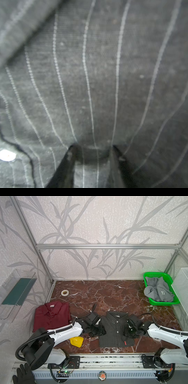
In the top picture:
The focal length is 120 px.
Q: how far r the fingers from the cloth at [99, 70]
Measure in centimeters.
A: 6.4
